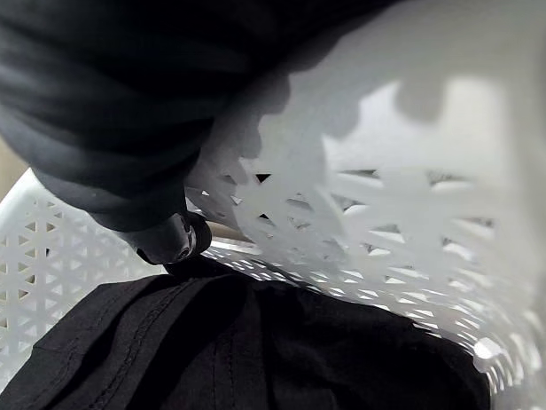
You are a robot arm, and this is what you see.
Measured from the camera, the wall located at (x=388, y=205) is 6.3 cm away.
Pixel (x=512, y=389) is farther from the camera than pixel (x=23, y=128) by 4.4 cm.
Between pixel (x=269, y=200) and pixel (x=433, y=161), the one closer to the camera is pixel (x=433, y=161).
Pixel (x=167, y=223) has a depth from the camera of 8.0 cm.
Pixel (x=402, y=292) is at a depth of 10.0 cm.
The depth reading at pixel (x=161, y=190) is 6.4 cm.
